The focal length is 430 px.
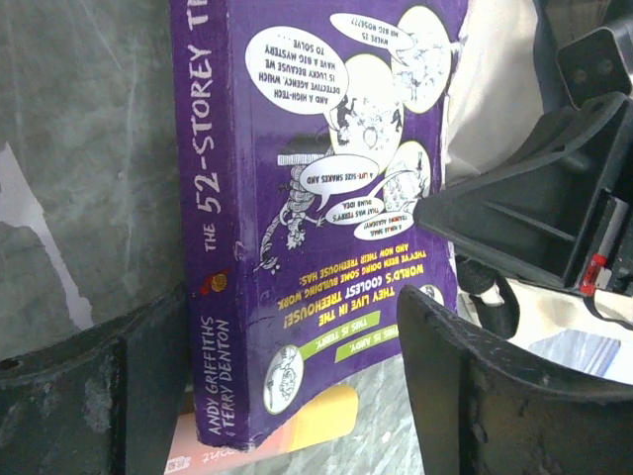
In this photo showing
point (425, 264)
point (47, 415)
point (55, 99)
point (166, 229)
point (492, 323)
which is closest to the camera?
point (47, 415)

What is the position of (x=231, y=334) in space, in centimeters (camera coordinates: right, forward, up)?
(-2.6, 12.8, -2.9)

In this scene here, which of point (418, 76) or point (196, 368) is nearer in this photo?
point (196, 368)

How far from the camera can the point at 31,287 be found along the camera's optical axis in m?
0.12

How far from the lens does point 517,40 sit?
0.800 ft

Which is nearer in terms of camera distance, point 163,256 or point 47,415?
point 47,415

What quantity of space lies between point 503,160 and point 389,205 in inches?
4.40

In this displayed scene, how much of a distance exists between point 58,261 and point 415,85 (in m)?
0.15

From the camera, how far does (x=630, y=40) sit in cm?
23.0

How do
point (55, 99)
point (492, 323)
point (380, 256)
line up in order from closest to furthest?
1. point (55, 99)
2. point (380, 256)
3. point (492, 323)

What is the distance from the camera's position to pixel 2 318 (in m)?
0.11

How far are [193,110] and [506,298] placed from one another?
23.2 cm

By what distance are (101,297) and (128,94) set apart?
0.204ft

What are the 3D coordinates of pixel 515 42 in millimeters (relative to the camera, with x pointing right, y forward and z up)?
(114, 243, 111)

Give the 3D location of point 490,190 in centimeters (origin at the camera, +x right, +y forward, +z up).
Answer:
(8.5, 20.9, 2.3)

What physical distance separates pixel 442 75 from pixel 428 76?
11 mm

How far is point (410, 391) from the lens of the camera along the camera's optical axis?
126mm

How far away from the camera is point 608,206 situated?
0.662 ft

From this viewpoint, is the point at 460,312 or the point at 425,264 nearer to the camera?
the point at 425,264

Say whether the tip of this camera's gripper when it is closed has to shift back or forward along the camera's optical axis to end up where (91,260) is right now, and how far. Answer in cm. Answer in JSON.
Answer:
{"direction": "back", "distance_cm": 2.2}

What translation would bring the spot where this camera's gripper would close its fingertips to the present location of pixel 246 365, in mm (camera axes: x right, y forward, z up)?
(-14, -20, -21)

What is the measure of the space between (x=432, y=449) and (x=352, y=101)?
0.11 meters

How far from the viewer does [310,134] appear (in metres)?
0.14

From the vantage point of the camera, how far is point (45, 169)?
0.12 metres

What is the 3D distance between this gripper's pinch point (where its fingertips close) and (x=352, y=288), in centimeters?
2.8

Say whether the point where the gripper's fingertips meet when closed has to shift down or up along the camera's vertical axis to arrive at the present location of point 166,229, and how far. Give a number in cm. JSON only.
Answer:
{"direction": "up", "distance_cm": 2.1}

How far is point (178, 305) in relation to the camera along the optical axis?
12.6cm
